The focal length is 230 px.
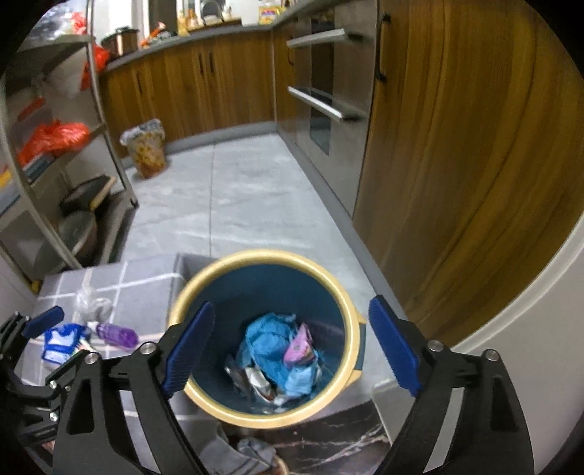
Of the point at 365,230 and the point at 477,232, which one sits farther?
the point at 365,230

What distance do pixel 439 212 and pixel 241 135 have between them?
4.591 ft

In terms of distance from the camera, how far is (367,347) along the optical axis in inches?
19.39

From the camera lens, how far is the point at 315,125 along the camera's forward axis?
73.5 centimetres

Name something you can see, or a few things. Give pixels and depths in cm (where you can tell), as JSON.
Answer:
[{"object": "purple bottle", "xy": [117, 333], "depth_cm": 24.9}, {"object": "bin", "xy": [277, 354], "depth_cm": 39.7}, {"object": "blue-and-white packet", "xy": [60, 342]}, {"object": "clear plastic bag", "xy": [91, 303]}, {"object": "metal shelf rack", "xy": [51, 173]}]

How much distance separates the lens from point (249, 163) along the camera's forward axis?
3.746 ft

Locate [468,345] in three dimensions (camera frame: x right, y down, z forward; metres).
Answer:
(0.179, 0.106, 0.157)

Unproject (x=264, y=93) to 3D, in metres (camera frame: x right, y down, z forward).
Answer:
(-0.181, -0.948, 1.212)

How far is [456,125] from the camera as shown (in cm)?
21.7

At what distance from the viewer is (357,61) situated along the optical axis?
373 mm

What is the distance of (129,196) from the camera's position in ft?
2.705

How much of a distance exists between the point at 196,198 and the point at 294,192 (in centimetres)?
43.8

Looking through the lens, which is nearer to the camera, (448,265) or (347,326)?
(347,326)

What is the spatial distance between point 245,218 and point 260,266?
49.8 centimetres

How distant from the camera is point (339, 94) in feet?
1.654

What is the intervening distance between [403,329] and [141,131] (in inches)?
53.38

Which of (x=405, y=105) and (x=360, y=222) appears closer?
(x=405, y=105)

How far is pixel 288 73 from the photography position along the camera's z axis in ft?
2.824
